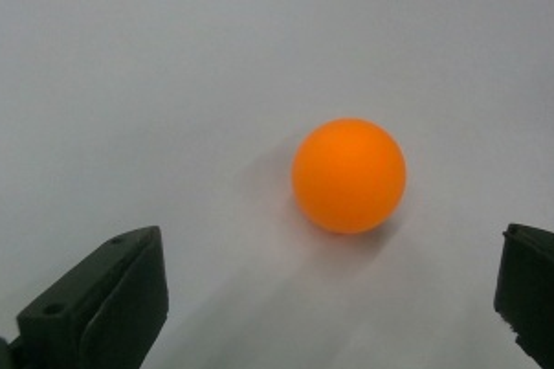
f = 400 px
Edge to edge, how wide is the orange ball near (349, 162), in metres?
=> 0.037 metres
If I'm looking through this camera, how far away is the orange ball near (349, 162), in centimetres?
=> 12.4 centimetres
